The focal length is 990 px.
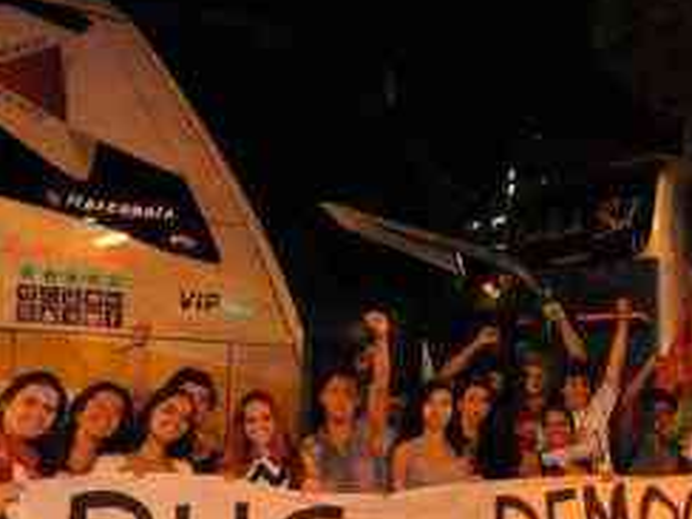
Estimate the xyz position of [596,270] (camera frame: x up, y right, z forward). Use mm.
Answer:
(-102, 2420, 9366)

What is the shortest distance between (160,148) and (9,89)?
854 millimetres

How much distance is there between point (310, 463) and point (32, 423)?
1.38 metres

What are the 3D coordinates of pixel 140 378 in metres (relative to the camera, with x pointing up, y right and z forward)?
(-0.73, -1.18, 6.24)

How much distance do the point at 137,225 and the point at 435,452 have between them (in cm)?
238

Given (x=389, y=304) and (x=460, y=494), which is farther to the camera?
(x=389, y=304)

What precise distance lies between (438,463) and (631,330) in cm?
431

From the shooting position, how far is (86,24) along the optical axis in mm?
6637

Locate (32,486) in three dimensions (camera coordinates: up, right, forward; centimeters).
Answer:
(-85, -113, 391)

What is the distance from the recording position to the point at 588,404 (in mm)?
6485

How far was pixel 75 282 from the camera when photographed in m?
6.14

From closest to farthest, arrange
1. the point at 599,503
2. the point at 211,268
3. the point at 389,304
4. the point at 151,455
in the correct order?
the point at 151,455
the point at 599,503
the point at 211,268
the point at 389,304

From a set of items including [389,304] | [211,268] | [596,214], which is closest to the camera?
[211,268]

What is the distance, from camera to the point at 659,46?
1093 cm

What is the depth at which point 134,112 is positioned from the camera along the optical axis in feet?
21.6

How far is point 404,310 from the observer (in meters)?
7.93

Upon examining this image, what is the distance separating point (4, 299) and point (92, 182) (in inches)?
33.6

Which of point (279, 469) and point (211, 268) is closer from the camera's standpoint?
point (279, 469)

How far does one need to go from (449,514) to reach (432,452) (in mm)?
409

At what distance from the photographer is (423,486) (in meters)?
4.99

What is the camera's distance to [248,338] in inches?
259

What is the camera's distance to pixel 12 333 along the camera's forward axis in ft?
19.5
